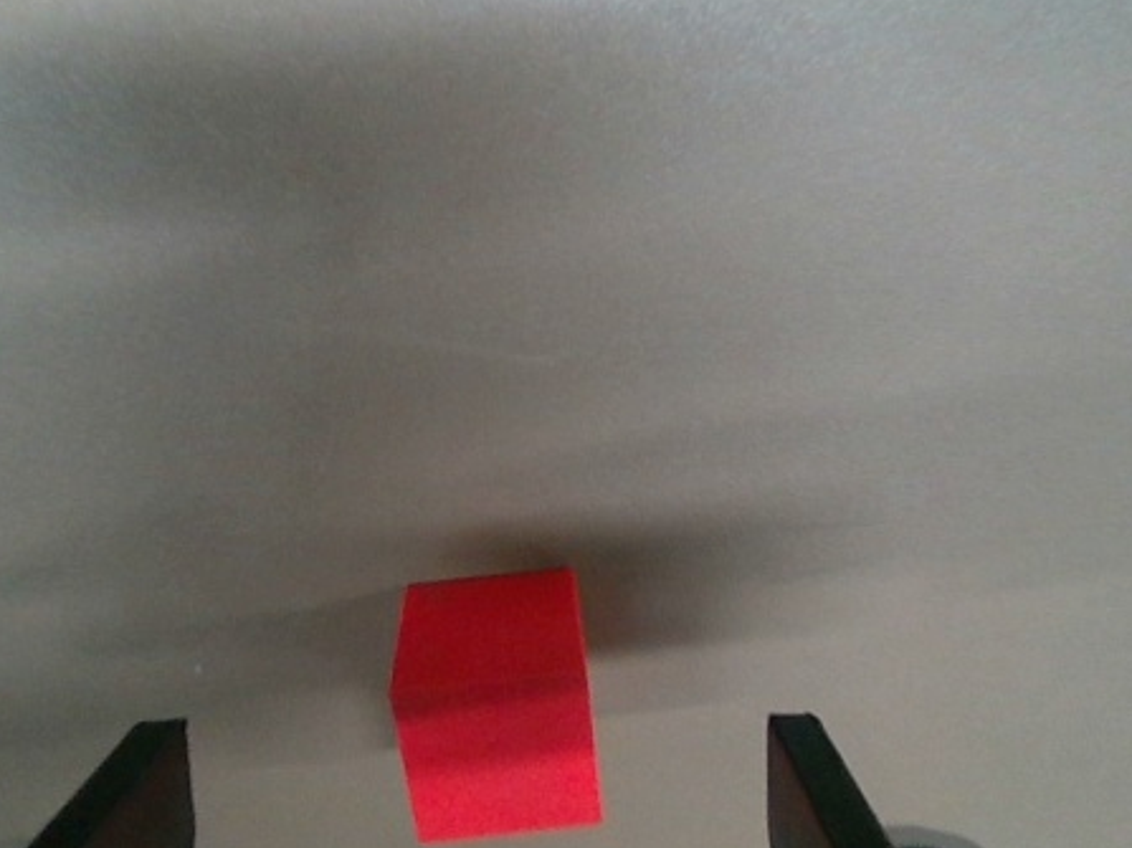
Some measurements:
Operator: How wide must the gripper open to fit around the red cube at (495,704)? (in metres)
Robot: 0.035 m
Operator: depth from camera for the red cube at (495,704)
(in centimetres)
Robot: 17.2 cm
